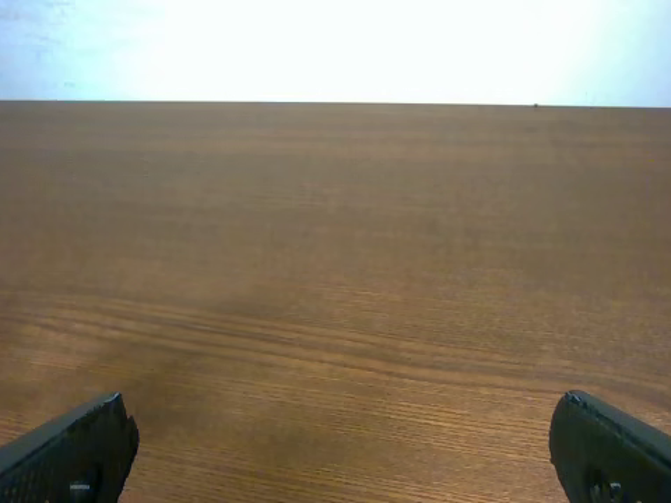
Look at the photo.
For the spot at pixel column 81, row 296 versus the pale wall @ column 344, row 44, closer to the camera is the spot at pixel column 81, row 296.
For the spot at pixel column 334, row 390 versus the spot at pixel column 449, row 266, closer to the camera is the spot at pixel column 334, row 390.
For the spot at pixel column 106, row 24 versus the spot at pixel column 81, row 310, closer to the camera is the spot at pixel column 81, row 310.
